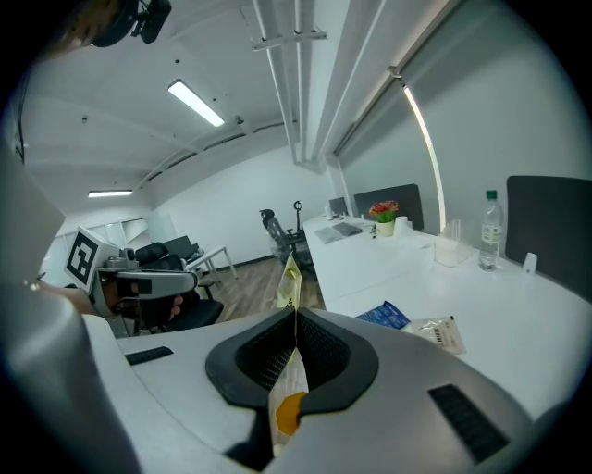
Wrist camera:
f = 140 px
* **pixel [418, 230] z-depth:** 0.58 m
* **pixel [239, 263] camera range:** 3.54 m
* **pixel [238, 219] depth from viewpoint:** 3.28 m
* **closer: pixel [260, 264] or pixel [407, 280]:** pixel [407, 280]
* **lens-to-pixel [205, 189] distance:** 3.12 m
* **pixel [181, 198] distance from viewpoint:** 3.16 m
